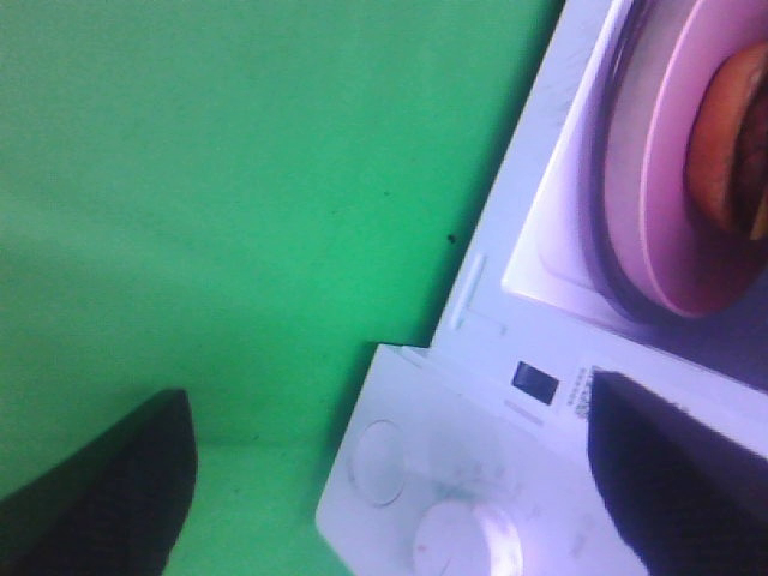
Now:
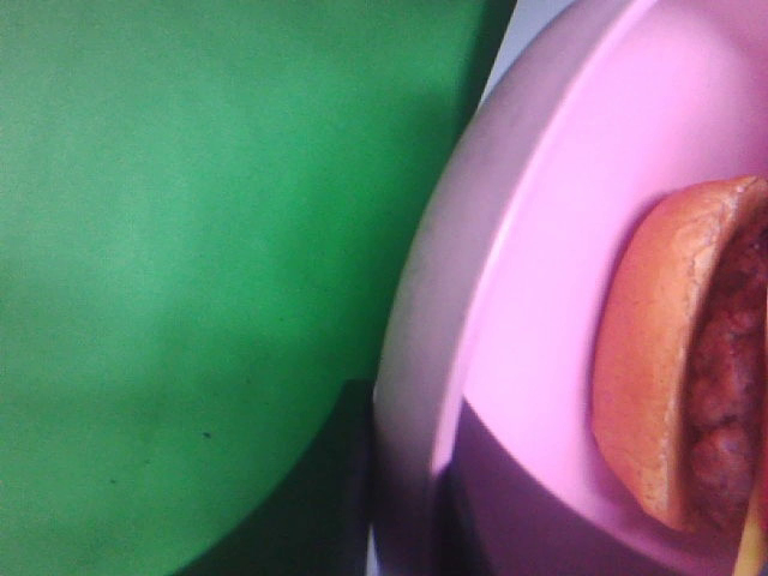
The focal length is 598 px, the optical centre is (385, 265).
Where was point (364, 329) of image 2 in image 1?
[484, 135]
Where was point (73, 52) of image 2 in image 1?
out of view
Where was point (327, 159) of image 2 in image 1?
out of view
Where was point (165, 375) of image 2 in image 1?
[359, 143]
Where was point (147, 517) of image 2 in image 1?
[345, 245]
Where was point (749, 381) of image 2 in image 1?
out of view
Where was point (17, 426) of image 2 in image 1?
[278, 161]
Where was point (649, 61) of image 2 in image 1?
out of view
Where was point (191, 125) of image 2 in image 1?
out of view
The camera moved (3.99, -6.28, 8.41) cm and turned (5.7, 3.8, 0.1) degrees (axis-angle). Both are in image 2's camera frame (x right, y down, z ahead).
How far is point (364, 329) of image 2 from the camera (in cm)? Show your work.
Same point in image 1: (484, 135)
Lens distortion: small
Without the rotation = (484, 135) rotated by (-5.7, -3.8, -0.1) degrees = (442, 197)
Disparity in y = 197 - 329 = -132 px
Pixels from centre = 197 - 265 = -68 px
Depth = (focal length * move down - pixels from centre * move ahead) / disparity = (598 * (-6.28) - (-68) * 8.41) / (-132) = (-3755.44 - (-571.88)) / (-132) = -3183.56 / (-132) = 24.1 cm
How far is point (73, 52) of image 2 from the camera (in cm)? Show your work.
Same point in image 1: out of view, so can't triangulate
Depth by eye ≈ 15.9 cm
